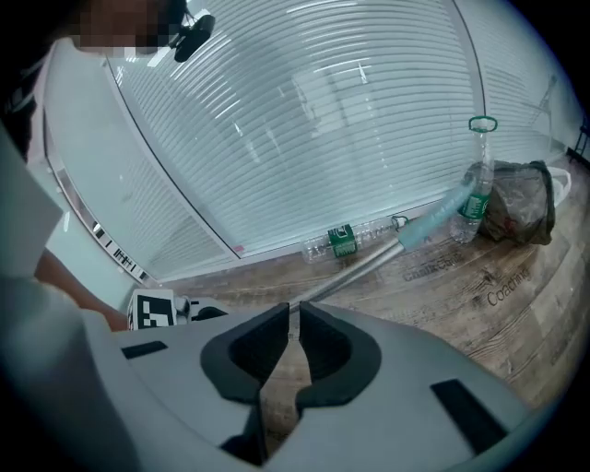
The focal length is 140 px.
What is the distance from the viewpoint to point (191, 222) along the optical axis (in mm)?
500

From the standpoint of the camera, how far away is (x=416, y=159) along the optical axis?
30.8cm

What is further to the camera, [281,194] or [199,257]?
[199,257]

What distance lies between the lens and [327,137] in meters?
0.309

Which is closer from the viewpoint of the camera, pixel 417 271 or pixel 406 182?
pixel 417 271

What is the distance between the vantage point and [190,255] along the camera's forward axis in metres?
0.636

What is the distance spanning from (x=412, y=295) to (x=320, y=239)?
302mm

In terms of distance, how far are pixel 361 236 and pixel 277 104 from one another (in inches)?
16.22

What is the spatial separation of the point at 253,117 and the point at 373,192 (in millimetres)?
400

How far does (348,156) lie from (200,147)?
0.424m

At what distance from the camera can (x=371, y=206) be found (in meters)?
0.425

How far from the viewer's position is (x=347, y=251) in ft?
1.282

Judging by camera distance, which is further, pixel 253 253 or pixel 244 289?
pixel 253 253

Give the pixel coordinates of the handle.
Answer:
(364, 265)

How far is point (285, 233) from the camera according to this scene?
20.29 inches

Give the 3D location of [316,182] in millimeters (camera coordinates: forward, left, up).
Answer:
(391, -62, 149)

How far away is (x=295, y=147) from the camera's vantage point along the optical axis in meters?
0.331

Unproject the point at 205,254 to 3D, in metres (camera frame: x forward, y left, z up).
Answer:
(0.619, 0.449, -0.105)
